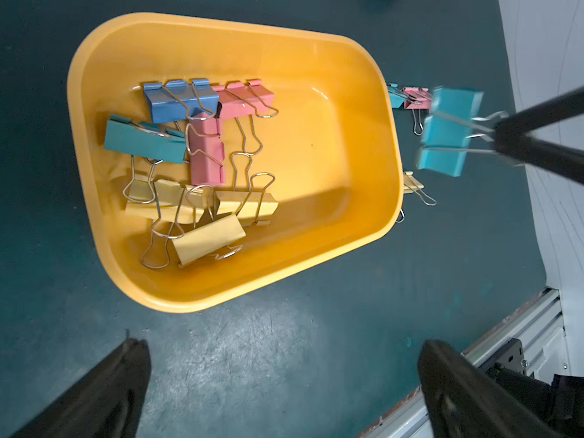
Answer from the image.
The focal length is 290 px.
In the camera image, if the gripper moves a little to the left, is it moving away from or toward the teal clip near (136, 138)?
Toward.
Is the teal clip less or more of a hazard to an arm working on the right side of the view than to one on the left?
Less.
